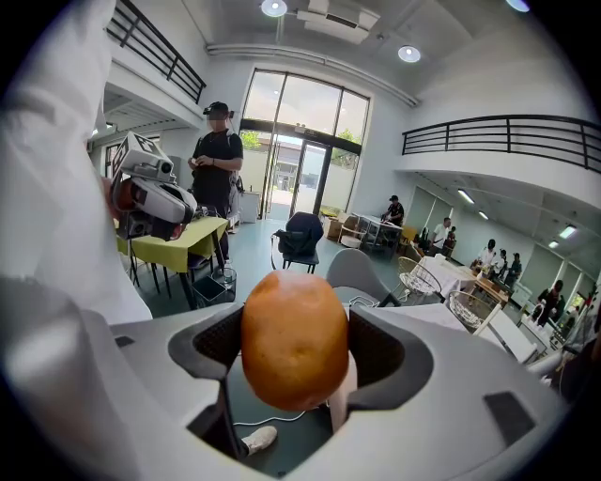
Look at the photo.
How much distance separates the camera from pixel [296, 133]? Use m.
Looks like 3.366 meters.
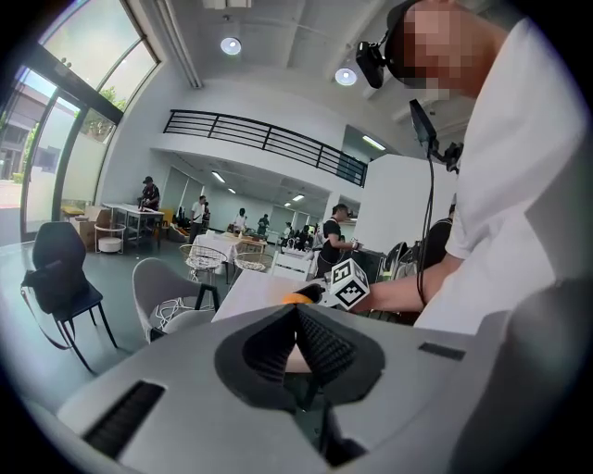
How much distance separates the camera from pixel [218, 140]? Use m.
Looks like 2.862 meters.
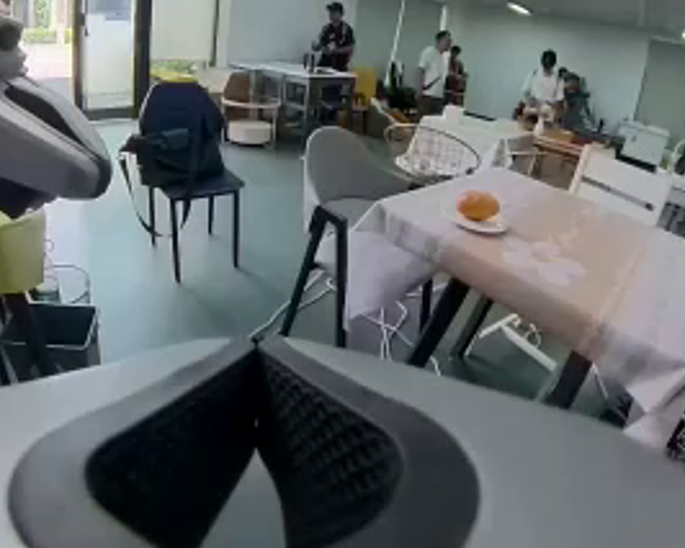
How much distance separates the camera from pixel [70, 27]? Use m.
Looks like 2.703 meters.
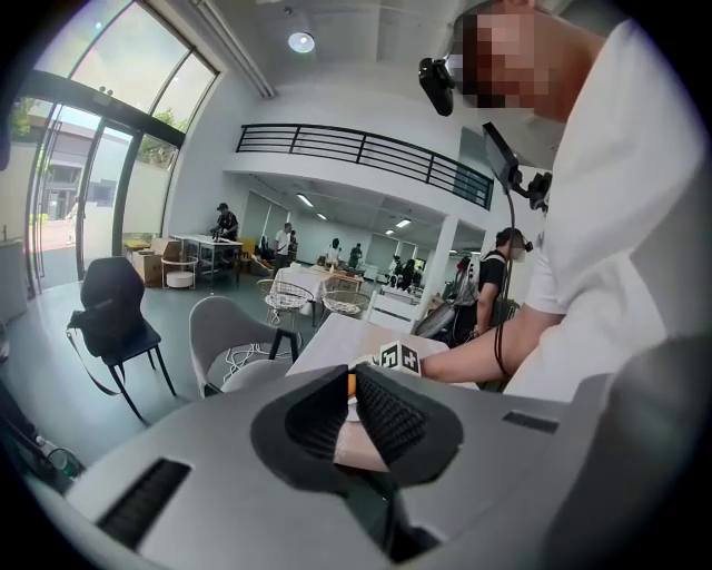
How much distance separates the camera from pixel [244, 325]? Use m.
Looks like 0.762 meters.
